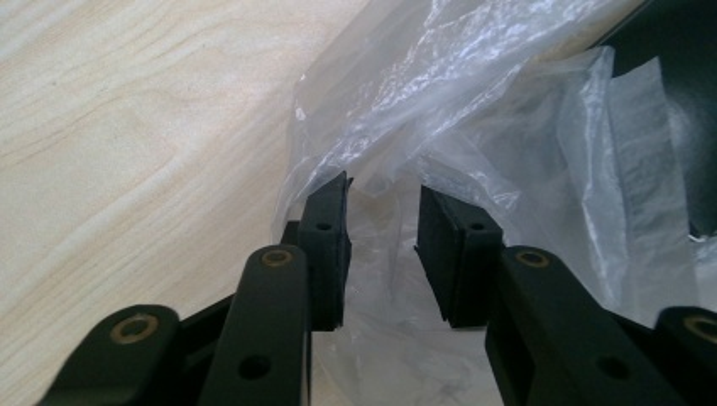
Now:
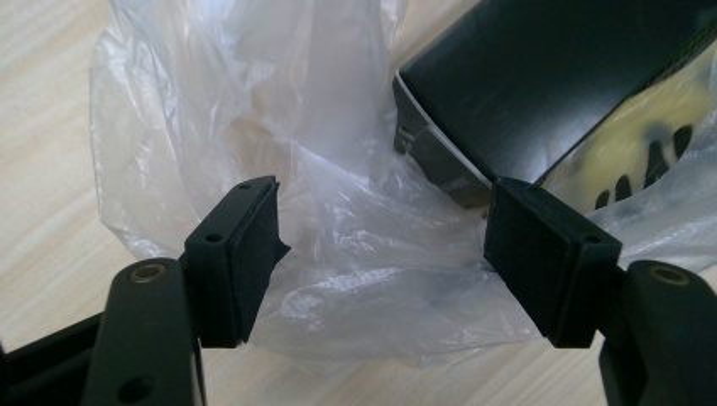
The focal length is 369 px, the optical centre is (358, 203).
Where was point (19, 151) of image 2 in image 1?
[58, 136]
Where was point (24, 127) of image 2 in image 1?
[63, 108]
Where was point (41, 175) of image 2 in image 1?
[83, 165]
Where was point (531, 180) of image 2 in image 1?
moved
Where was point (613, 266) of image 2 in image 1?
on the gripper
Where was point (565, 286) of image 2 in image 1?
on the gripper
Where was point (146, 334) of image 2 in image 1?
on the gripper
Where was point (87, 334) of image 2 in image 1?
on the gripper
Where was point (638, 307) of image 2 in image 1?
on the gripper
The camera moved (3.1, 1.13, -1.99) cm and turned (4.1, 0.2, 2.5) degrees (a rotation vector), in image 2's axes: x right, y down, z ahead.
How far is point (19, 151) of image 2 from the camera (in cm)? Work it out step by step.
Match in image 1: (58, 136)
Lens distortion: small
With the camera's turn undone = (58, 136) rotated by (-4.1, -0.2, -2.5) degrees = (57, 176)
Disparity in x = 57 - 19 = 38 px
Pixels from centre = 57 - 358 = -301 px
Depth = (focal length × move right - pixels from centre × move ahead) / disparity = (369 × 3.1 - (-301) × (-1.99)) / 38 = (1143.9 - 598.99) / 38 = 544.91 / 38 = 14.3 cm
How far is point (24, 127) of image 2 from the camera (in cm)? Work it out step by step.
Match in image 1: (63, 108)
Lens distortion: small
With the camera's turn undone = (63, 108) rotated by (-4.1, -0.2, -2.5) degrees = (62, 148)
Disparity in x = 62 - 24 = 38 px
Pixels from centre = 62 - 358 = -296 px
Depth = (focal length × move right - pixels from centre × move ahead) / disparity = (369 × 3.1 - (-296) × (-1.99)) / 38 = (1143.9 - 589.04) / 38 = 554.86 / 38 = 14.6 cm
